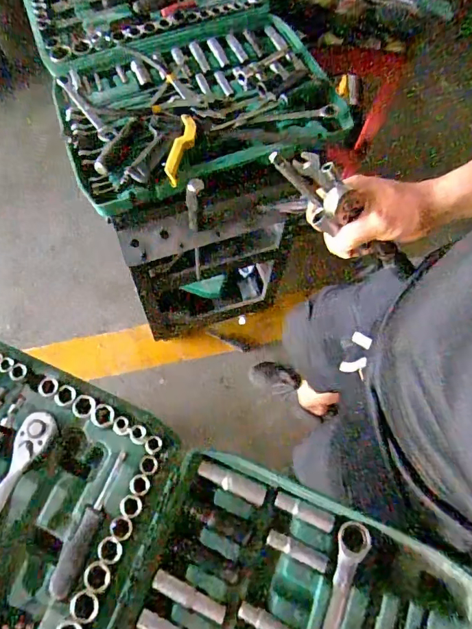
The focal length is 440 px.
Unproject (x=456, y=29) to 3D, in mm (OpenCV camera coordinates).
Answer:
(488, -645, 1002)

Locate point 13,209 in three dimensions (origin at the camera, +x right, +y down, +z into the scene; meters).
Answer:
(-0.835, -0.394, 1.513)

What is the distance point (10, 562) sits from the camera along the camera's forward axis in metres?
0.463

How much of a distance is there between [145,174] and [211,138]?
13.2cm

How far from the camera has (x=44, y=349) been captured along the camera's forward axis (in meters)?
1.393

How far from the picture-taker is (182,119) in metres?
0.689

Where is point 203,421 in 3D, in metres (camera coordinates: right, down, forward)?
(-0.118, 0.338, 1.463)

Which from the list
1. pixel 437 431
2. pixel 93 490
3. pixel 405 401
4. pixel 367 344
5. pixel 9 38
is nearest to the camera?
pixel 437 431

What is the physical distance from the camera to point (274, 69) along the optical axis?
2.499 ft

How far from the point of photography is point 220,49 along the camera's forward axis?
2.581 ft

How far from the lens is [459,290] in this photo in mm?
364

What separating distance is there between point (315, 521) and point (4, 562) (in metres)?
0.334

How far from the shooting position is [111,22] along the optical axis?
2.615 ft

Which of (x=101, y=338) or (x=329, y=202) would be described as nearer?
(x=329, y=202)

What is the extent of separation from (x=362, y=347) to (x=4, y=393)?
0.473 m

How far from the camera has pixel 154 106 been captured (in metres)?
0.701

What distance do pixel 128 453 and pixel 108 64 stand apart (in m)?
0.679

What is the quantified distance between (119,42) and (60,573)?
844 mm

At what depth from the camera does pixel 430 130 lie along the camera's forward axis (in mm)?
1110

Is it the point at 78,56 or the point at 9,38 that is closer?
the point at 78,56

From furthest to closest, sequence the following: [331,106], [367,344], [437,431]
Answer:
1. [331,106]
2. [367,344]
3. [437,431]

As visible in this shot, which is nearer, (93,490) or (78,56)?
(93,490)

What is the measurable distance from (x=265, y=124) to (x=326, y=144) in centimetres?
11.6
